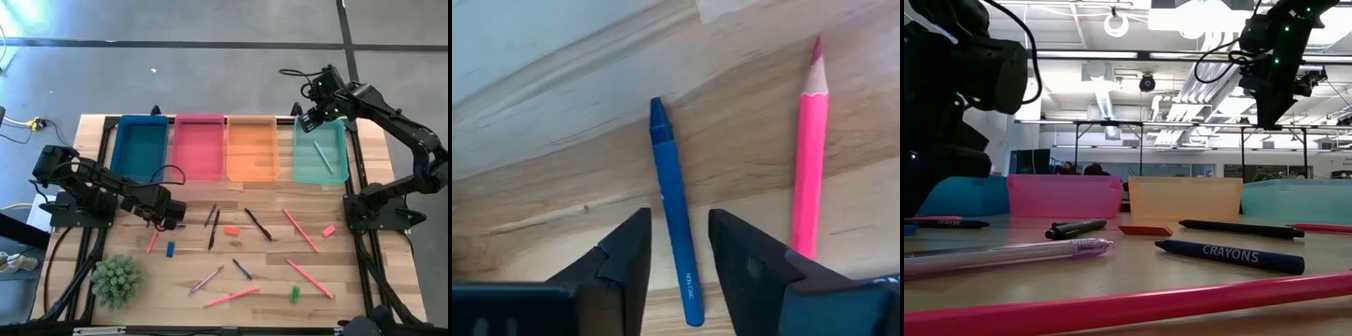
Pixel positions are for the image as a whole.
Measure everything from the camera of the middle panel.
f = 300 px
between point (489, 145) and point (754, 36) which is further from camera point (489, 145)
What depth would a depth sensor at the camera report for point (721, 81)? 3.5 in
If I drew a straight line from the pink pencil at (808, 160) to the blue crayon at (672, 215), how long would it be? 1.8 in
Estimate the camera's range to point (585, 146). 4.1 in
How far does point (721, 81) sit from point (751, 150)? 0.9 in
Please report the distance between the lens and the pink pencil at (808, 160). 3.5 in
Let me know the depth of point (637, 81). 3.6 in
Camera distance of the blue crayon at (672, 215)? 4.0 in
